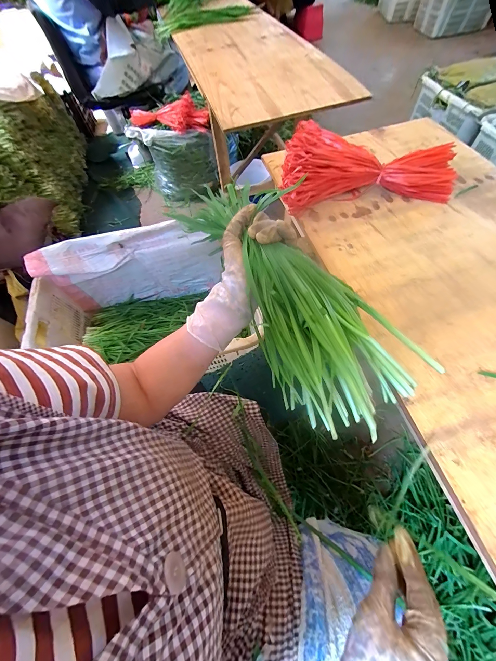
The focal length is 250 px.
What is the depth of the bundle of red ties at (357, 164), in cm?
49.7
